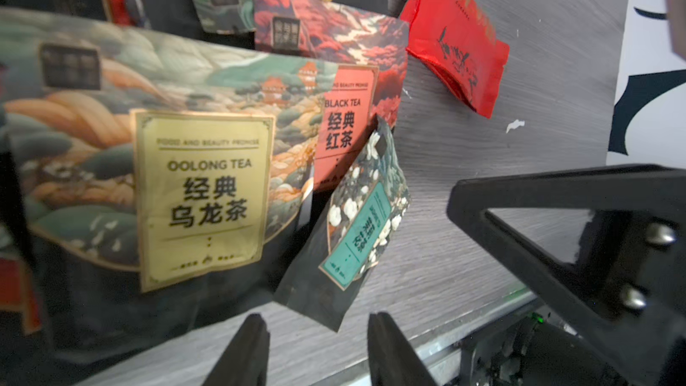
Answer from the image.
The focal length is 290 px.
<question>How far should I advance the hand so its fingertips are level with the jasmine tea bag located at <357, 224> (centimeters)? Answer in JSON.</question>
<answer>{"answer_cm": 4.2}</answer>
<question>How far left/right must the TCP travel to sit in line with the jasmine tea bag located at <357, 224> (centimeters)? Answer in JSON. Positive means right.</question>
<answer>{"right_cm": 2.1}</answer>
